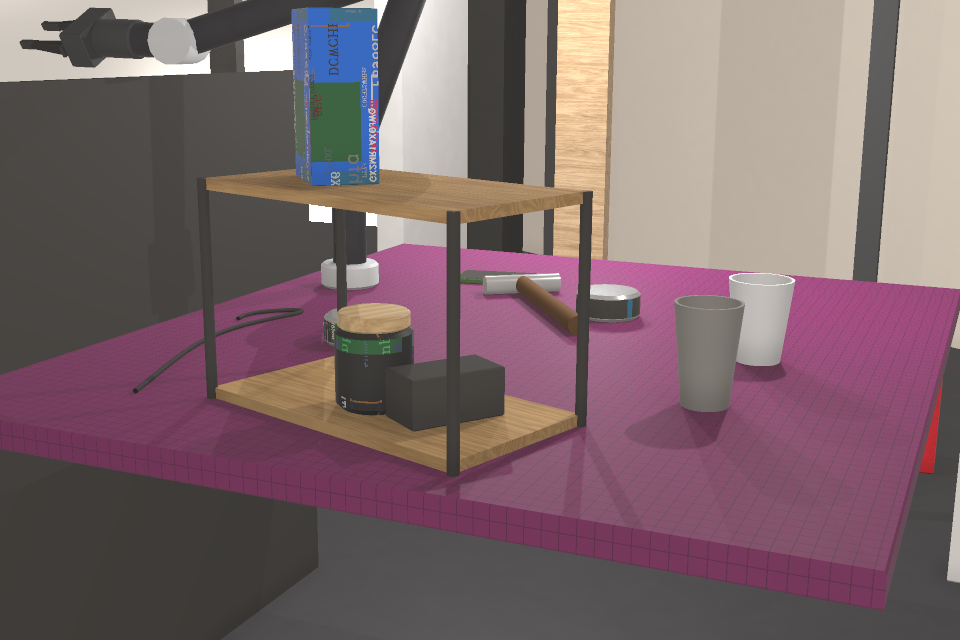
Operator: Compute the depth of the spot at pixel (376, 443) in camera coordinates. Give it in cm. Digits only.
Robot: 108.7
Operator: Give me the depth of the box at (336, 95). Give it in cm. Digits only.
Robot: 112.0
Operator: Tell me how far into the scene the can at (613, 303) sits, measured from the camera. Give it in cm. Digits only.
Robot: 156.9
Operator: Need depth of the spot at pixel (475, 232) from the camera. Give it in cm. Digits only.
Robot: 402.6
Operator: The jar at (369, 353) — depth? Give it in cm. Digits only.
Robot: 113.0
